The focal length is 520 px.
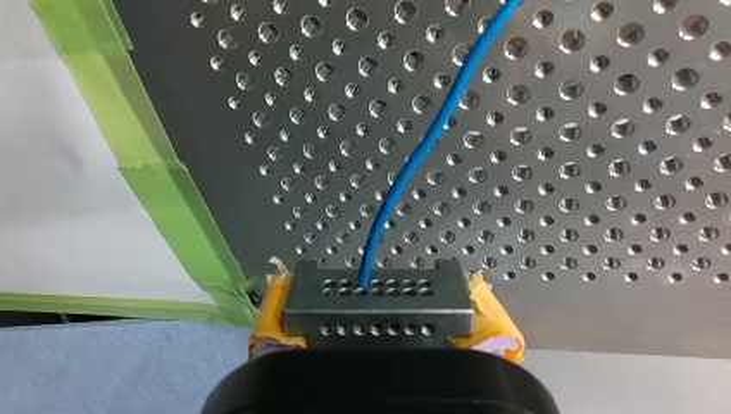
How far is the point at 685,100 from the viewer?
0.203 meters

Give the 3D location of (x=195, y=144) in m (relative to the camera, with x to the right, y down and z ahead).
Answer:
(-0.092, -0.042, 0.278)

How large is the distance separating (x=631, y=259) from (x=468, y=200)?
0.289 ft

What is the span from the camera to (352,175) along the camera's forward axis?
0.268 meters

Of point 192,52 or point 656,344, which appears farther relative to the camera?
point 656,344

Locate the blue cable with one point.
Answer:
[414, 163]

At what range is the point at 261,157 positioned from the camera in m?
0.274

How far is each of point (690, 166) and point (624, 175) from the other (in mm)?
25

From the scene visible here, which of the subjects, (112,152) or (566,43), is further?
(112,152)

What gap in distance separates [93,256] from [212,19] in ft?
0.764

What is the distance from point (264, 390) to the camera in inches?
3.87

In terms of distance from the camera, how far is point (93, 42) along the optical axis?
0.816 feet

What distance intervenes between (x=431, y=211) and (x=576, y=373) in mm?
173

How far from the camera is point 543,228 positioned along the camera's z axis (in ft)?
0.865

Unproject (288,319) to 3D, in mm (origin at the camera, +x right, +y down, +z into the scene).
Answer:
(-19, 24, 128)

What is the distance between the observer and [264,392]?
98 millimetres

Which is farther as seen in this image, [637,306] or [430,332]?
[637,306]

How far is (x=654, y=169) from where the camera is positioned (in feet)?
0.744
